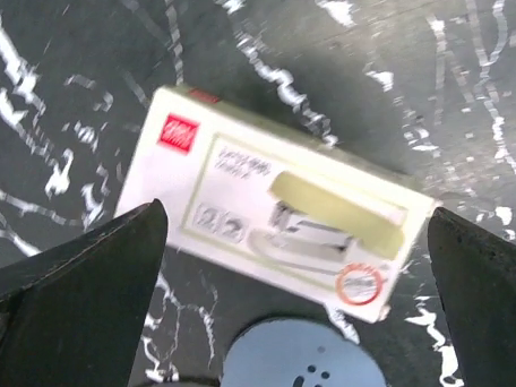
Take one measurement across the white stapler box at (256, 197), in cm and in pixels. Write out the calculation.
True size ≈ 10.9 cm
Opposite edges: (136, 148), (405, 259)
Apparent size = √((405 - 136)² + (259 - 148)²) = 291 px
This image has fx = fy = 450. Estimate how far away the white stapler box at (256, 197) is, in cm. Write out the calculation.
Distance from the camera = focal length · true size / apparent size = 450 · 10.9 / 291 = 16.9 cm
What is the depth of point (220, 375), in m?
0.22
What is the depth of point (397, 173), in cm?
19.8
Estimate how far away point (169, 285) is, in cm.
21.2
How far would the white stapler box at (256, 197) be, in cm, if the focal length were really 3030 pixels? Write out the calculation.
Distance from the camera = focal length · true size / apparent size = 3030 · 10.9 / 291 = 113.5 cm
